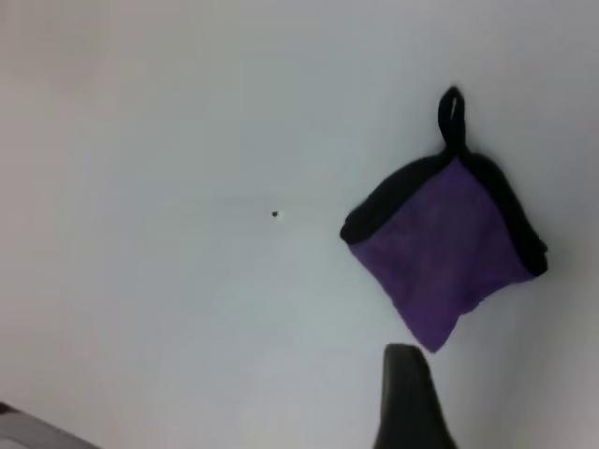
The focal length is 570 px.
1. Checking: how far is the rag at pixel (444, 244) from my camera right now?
Around 37.8 centimetres
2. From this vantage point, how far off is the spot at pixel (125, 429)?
Around 46.1 centimetres
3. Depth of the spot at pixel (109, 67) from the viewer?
Around 40.0 centimetres
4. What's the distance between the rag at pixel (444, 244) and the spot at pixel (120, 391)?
Around 27.6 centimetres
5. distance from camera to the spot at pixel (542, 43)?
Around 34.5 centimetres
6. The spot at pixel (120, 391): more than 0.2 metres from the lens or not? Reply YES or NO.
YES
